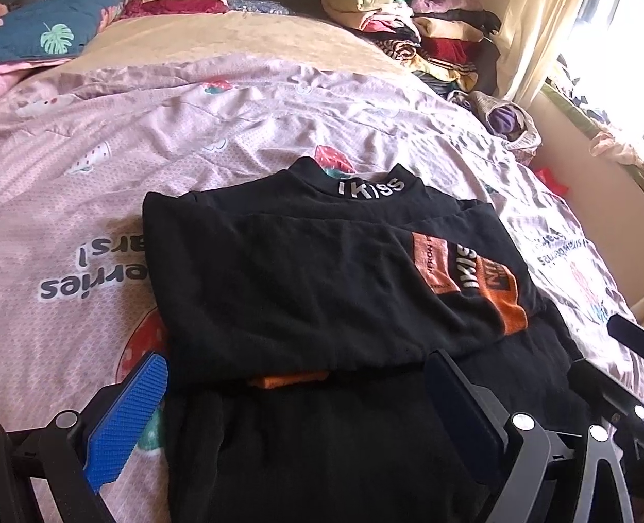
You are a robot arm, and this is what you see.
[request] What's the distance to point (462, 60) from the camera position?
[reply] roughly 1428 millimetres
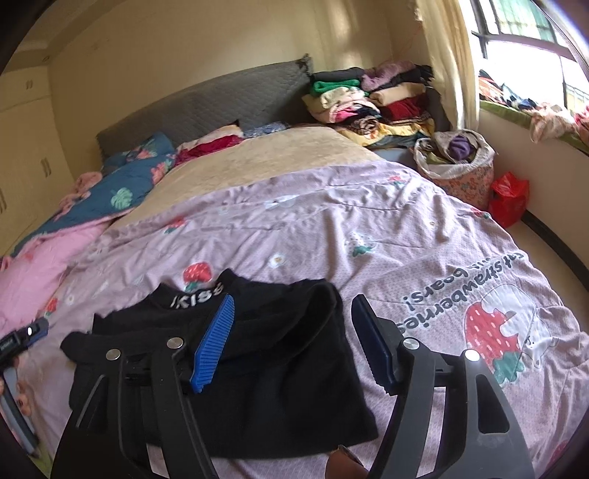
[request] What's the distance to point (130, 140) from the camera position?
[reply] roughly 1534 millimetres
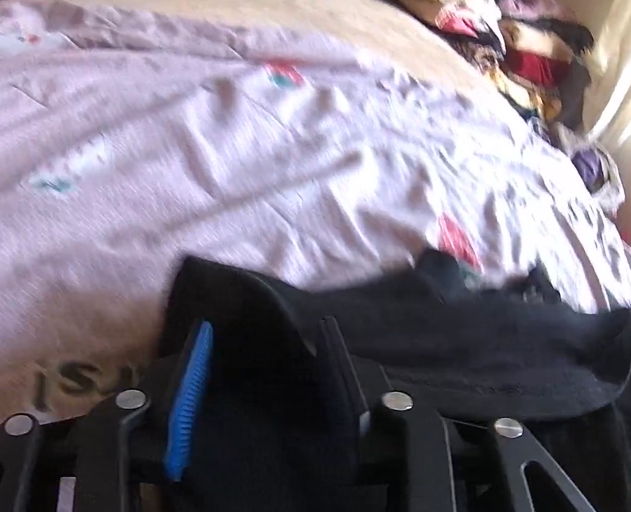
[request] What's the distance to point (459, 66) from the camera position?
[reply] roughly 884 millimetres
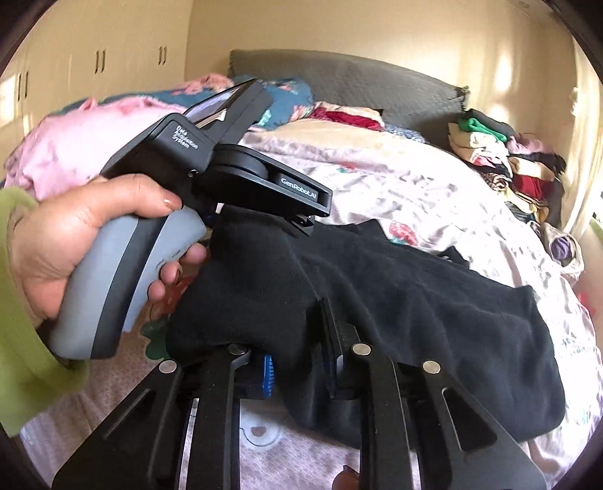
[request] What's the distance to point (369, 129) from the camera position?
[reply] roughly 1342 millimetres
